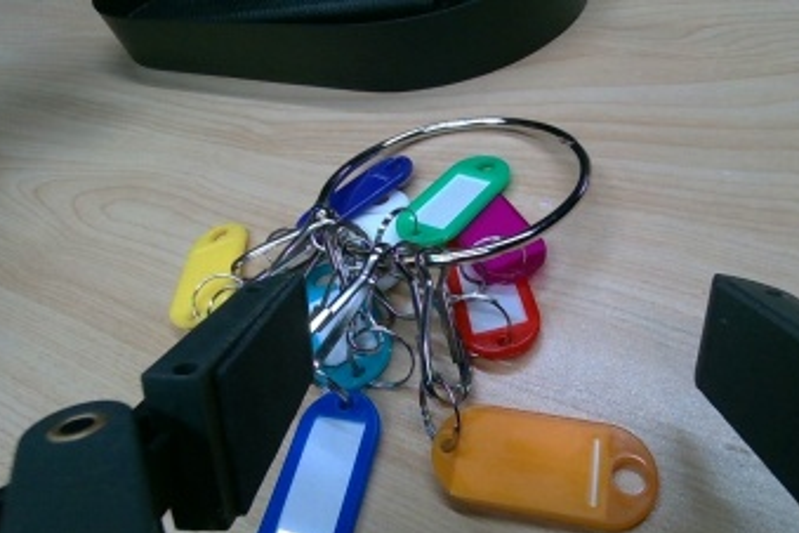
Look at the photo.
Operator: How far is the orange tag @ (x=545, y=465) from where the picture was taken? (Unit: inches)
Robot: 4.3 in
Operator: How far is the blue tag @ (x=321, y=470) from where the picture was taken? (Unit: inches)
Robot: 4.7 in
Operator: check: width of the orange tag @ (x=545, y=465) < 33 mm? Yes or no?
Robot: Yes
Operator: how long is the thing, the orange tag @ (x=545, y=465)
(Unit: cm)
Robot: 4.8 cm
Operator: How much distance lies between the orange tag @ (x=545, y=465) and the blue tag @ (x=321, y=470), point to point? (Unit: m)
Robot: 0.052 m
